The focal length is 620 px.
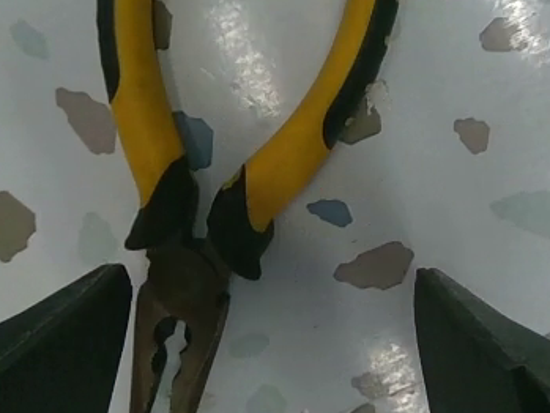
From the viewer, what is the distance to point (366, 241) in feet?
0.525

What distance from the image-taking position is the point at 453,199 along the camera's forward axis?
155 mm

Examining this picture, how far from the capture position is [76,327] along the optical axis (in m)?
0.115

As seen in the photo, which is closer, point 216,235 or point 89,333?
point 89,333

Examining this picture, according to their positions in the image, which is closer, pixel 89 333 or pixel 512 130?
pixel 89 333

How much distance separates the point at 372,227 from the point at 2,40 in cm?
10.8

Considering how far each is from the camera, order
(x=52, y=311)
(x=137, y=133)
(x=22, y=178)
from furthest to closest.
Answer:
(x=22, y=178), (x=137, y=133), (x=52, y=311)

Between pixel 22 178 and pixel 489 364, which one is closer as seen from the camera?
pixel 489 364

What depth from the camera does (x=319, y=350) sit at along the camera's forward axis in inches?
6.64

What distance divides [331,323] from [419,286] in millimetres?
31

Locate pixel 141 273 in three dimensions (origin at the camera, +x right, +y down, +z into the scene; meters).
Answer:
(-0.036, 0.018, 0.171)

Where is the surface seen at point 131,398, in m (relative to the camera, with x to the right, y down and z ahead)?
(-0.039, 0.052, 0.172)

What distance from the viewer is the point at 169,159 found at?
150mm

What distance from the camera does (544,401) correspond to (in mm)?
74

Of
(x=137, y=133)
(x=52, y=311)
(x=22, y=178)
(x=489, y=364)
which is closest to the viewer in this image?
(x=489, y=364)

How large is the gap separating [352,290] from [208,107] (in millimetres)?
61

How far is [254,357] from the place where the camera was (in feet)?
0.564

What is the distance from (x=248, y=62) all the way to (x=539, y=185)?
0.080 metres

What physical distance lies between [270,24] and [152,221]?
0.057m

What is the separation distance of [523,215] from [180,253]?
8.8cm

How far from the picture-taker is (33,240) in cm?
17.3

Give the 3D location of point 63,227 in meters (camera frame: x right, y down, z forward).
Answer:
(-0.058, 0.006, 0.171)

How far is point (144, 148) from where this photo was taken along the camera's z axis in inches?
5.84
